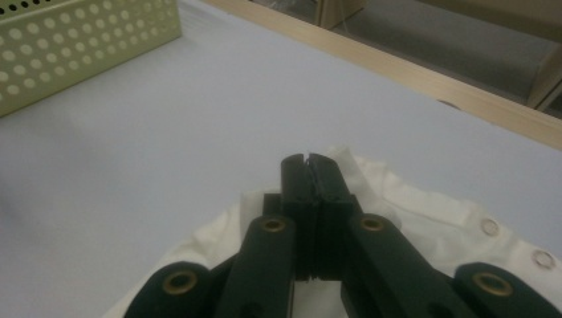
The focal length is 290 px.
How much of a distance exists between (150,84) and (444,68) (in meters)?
1.76

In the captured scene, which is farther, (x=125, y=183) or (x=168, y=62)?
(x=168, y=62)

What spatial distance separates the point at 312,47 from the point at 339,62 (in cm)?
7.4

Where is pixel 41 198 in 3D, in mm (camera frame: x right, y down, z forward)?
(-195, 32, 233)

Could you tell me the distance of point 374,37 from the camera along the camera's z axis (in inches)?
72.40

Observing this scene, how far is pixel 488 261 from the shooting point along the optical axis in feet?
0.66

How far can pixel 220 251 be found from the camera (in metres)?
0.20

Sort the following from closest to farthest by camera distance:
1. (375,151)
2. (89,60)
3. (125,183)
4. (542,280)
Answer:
(542,280), (125,183), (375,151), (89,60)

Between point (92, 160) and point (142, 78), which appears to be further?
point (142, 78)

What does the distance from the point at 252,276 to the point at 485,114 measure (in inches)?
15.75

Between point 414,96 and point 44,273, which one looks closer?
point 44,273

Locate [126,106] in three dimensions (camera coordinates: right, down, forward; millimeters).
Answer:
(-166, -57, 308)

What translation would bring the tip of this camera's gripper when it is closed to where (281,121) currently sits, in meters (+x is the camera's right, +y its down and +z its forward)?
(-0.008, -0.046, 0.190)

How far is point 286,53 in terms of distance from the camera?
38.9 cm

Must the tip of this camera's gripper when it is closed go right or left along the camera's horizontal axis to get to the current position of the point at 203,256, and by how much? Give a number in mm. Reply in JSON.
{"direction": "left", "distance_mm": 63}

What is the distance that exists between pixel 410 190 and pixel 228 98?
8.21 inches

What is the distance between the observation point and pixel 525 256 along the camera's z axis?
0.668 ft

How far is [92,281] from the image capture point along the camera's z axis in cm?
19.3

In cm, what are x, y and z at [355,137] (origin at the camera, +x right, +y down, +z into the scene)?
(7.5, -2.2, 29.0)

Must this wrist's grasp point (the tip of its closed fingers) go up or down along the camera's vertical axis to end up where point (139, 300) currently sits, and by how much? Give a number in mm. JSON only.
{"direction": "down", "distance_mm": 18}

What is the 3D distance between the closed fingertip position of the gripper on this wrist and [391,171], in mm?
170

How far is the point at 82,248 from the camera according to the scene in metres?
0.21

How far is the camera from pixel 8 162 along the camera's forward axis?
0.25 m

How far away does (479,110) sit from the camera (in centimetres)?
35.5

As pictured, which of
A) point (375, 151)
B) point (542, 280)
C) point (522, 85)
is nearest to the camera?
point (542, 280)

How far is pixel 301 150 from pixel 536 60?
2.18 m
